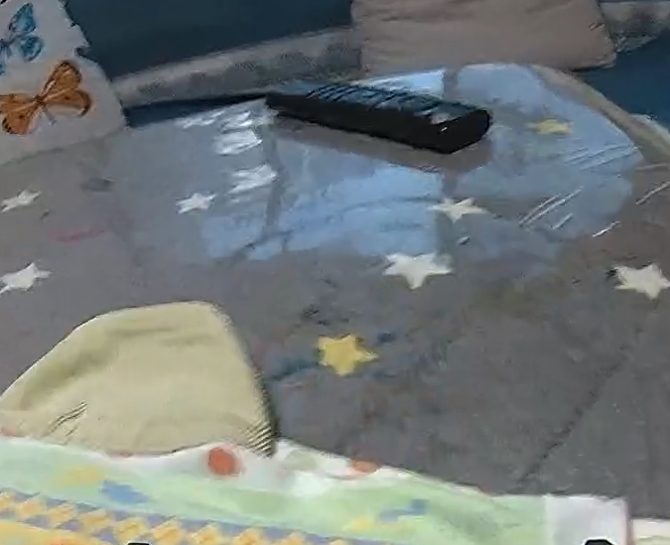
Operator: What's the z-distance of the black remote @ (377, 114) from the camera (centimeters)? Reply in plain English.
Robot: It's roughly 42.1cm from the lens.
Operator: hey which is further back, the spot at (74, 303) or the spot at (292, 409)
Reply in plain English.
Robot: That would be the spot at (74, 303).
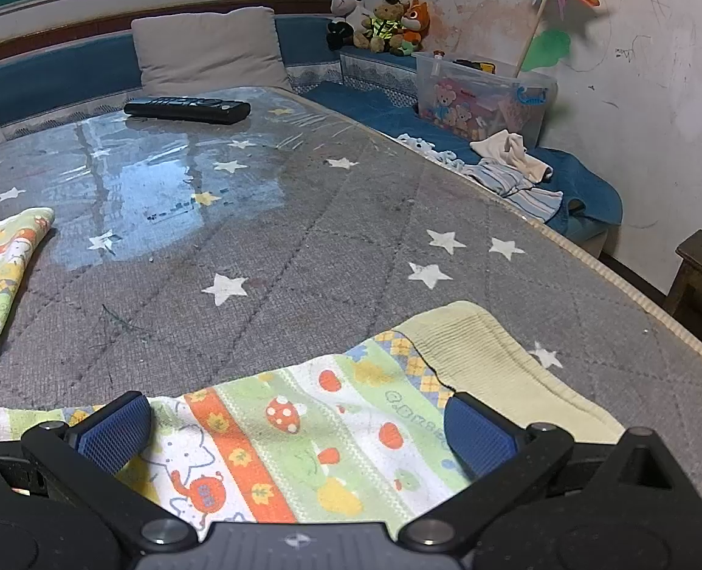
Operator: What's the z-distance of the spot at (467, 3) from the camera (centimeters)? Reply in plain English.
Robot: It's roughly 142.5cm from the lens.
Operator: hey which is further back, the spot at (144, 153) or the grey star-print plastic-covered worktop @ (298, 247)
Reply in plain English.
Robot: That would be the spot at (144, 153).
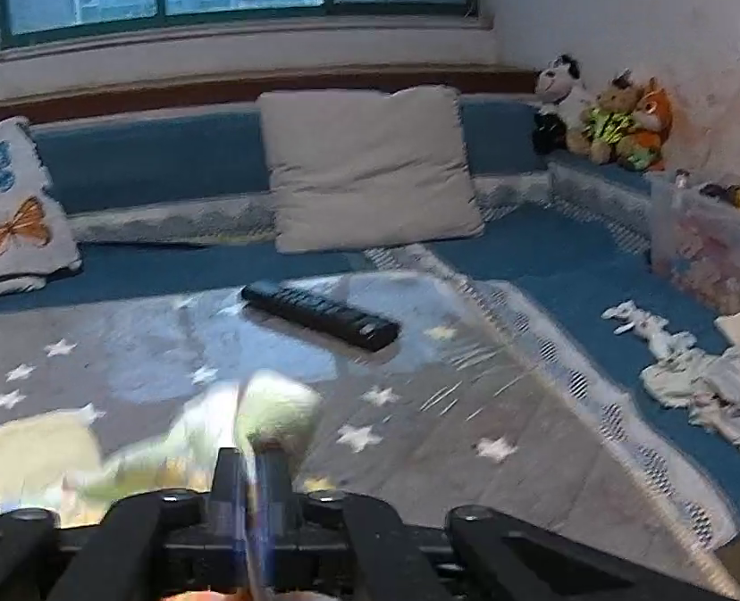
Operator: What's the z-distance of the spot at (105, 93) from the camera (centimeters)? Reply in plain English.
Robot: It's roughly 197.7cm from the lens.
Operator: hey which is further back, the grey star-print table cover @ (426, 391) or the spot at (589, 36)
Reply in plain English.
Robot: That would be the spot at (589, 36).
